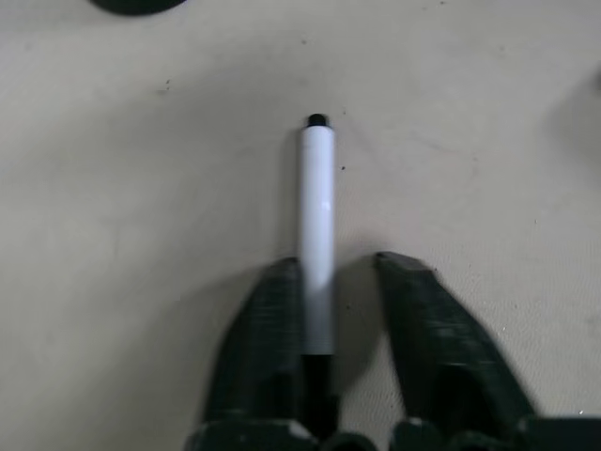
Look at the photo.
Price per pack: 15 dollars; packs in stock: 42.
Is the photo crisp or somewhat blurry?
Somewhat blurry
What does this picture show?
A white marker with black ends lies on a pale surface between the dark fingers of a gripper.
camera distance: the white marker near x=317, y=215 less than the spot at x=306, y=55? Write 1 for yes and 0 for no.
1
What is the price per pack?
15 dollars
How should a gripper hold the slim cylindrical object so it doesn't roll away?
Grip it gently across its sides
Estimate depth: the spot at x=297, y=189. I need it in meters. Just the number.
0.112
